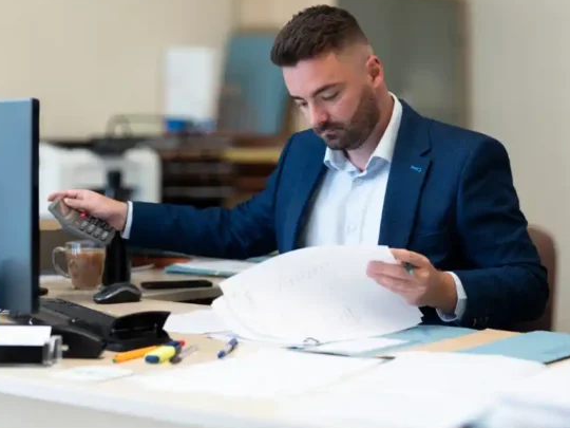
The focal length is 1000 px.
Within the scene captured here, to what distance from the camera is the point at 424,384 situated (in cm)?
123

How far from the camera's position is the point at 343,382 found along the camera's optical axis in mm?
1305

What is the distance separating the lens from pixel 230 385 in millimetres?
1298

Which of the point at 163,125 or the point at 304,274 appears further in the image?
the point at 163,125

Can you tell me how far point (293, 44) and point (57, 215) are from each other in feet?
1.94

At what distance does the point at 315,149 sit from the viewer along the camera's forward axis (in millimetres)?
2289

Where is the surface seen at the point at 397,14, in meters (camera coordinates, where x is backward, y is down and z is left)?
(-4.23, -0.85, -0.48)

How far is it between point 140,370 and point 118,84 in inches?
103

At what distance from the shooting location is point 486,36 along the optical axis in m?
4.49

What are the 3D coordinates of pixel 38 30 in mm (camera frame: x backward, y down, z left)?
(-3644, -666, 894)

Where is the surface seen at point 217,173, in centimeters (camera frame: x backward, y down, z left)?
(-367, -15, 24)

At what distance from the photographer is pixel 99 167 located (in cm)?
335

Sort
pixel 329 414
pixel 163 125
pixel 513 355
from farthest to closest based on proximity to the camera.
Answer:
pixel 163 125 > pixel 513 355 > pixel 329 414

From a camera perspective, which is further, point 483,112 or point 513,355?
point 483,112

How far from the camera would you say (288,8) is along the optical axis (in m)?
4.10

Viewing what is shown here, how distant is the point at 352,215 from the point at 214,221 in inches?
14.4

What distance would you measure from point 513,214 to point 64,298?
0.94 m

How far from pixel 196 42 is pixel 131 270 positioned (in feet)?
5.99

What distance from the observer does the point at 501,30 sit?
4.42 meters

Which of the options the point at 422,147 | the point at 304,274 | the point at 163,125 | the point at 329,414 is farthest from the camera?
the point at 163,125

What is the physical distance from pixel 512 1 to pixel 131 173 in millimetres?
1943

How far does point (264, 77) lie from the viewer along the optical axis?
3966 millimetres

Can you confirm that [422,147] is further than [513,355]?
Yes
